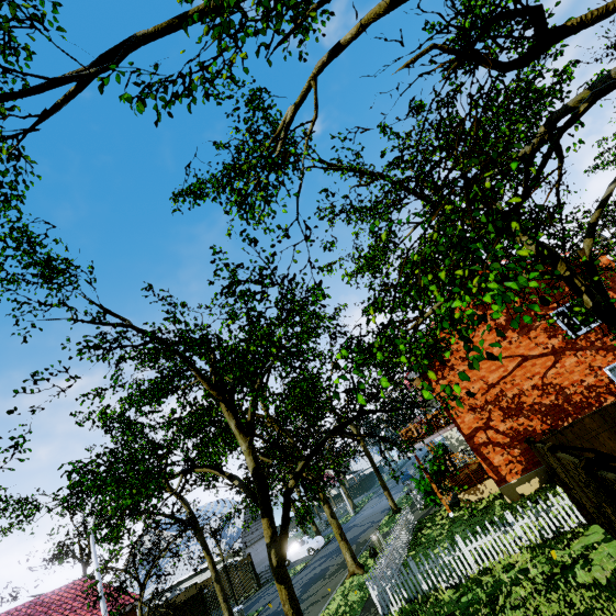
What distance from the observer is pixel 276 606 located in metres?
21.6

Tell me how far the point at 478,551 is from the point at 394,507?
19.1 m

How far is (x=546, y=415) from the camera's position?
53.0ft

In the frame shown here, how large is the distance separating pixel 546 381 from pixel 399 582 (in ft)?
35.0

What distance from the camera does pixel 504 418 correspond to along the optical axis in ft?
54.6

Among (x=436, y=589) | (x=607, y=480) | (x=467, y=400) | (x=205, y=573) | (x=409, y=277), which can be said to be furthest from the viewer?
(x=205, y=573)

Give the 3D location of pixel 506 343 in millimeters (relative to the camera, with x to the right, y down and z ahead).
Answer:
(9485, 1677, 17430)

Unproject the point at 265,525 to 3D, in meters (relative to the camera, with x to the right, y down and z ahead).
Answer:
(-1.31, 6.46, 10.49)

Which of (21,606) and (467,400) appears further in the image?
(21,606)

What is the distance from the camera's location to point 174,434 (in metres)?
25.6

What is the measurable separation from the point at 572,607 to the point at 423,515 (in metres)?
17.6

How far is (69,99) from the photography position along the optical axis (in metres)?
6.40

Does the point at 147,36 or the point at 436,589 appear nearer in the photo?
the point at 147,36

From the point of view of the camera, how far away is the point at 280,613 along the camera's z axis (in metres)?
19.7

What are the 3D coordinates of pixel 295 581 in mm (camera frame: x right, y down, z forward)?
(-958, 19670, 25570)

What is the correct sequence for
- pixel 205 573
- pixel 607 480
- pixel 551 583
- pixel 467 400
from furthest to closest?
pixel 205 573 → pixel 467 400 → pixel 551 583 → pixel 607 480

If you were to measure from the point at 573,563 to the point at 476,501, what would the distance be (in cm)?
1035

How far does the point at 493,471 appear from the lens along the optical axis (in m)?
16.3

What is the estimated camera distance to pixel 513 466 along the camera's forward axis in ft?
52.8

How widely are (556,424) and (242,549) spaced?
95.6ft

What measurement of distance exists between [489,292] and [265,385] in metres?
7.01

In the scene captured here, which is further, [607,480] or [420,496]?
[420,496]

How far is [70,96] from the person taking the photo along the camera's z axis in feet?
20.8
